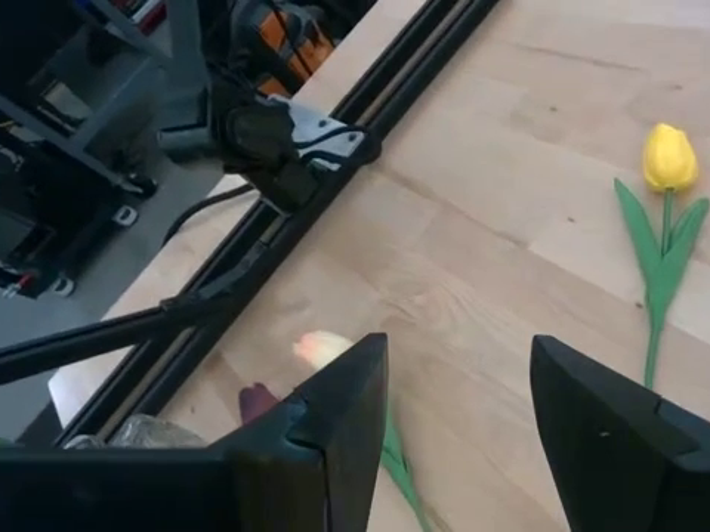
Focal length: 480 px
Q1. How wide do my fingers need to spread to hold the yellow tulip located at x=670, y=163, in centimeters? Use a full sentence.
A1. For the yellow tulip located at x=670, y=163, the width is 3.3cm.

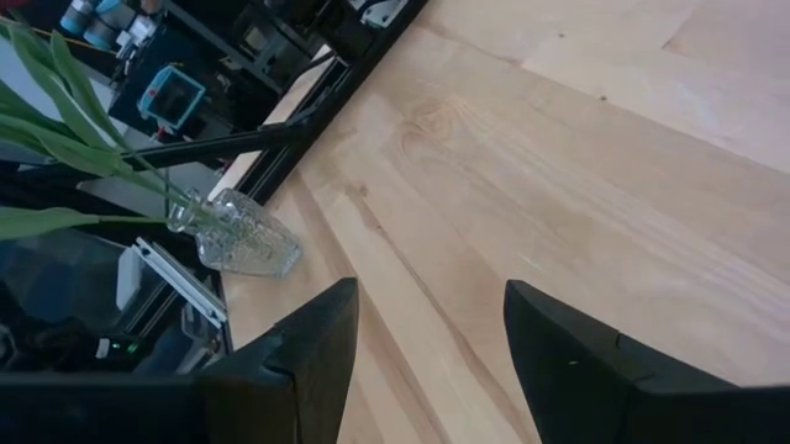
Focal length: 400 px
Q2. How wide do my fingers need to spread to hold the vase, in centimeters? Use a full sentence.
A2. For the vase, the width is 8.0cm.

